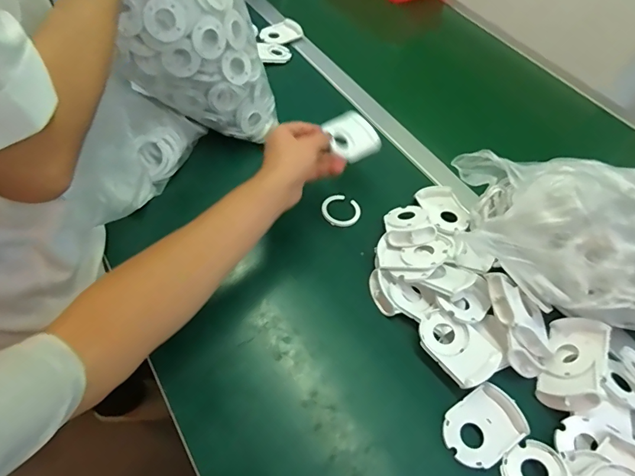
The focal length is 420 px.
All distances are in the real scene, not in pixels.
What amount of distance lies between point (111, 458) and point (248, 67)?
108.7 centimetres

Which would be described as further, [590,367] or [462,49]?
[462,49]

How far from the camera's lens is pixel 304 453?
1.283ft

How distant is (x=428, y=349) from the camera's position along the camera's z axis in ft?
1.47

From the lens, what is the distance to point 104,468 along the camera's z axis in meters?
1.11

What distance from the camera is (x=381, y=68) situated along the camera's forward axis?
4.085ft

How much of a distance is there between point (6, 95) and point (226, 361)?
0.29m

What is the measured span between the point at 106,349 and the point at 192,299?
3.23 inches

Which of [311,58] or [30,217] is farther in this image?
[311,58]

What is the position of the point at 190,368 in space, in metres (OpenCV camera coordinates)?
(-0.129, 0.132, 0.429)

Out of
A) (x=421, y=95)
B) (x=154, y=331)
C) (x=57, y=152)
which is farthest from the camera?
(x=421, y=95)

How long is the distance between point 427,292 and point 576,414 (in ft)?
0.61

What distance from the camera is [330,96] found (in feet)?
2.75

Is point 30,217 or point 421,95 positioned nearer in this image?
point 30,217

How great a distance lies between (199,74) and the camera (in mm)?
527

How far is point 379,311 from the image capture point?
1.584 feet

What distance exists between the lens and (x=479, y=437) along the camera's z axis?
0.41m

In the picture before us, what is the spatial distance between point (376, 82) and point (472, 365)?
1033 millimetres

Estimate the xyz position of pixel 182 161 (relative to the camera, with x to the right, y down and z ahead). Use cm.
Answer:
(-18.4, -10.5, 57.8)

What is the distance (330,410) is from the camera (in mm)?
413

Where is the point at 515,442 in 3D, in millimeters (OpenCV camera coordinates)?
(192, 199, 410)

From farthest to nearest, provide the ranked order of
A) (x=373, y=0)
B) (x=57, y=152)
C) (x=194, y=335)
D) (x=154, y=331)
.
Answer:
(x=373, y=0) > (x=194, y=335) > (x=154, y=331) > (x=57, y=152)

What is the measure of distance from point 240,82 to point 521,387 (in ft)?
1.64
